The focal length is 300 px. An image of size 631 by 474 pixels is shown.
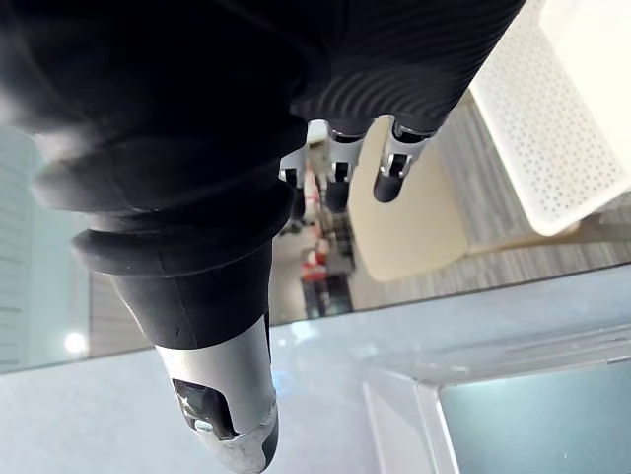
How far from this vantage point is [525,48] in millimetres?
458

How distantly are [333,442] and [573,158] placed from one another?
639 millimetres

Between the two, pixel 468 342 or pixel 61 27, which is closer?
pixel 61 27

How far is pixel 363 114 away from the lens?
92mm

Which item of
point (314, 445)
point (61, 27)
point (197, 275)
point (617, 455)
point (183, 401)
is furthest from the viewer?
point (314, 445)

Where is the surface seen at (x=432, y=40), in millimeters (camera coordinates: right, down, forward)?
(27, -46, 65)

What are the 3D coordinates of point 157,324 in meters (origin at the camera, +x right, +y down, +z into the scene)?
(-0.033, 0.016, 0.064)

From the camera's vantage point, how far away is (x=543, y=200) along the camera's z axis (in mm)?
401

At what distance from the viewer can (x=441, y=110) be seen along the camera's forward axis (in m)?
0.094

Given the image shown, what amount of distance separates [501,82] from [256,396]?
0.596m

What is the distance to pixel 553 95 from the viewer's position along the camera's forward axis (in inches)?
16.82

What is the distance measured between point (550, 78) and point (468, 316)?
443 millimetres

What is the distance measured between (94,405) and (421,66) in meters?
0.941

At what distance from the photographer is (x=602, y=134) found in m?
0.375

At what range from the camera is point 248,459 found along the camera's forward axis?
0.329 feet

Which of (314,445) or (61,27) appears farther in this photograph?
(314,445)

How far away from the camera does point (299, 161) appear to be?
14.5cm

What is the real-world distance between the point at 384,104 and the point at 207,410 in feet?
0.328

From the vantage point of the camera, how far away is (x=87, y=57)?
0.125 feet

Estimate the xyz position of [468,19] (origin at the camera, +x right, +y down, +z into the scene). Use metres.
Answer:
(0.033, -0.048, 0.062)

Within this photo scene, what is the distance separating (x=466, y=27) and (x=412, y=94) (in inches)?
0.83

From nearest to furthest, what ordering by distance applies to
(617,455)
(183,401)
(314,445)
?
1. (183,401)
2. (617,455)
3. (314,445)

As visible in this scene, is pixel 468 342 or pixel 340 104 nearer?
pixel 340 104
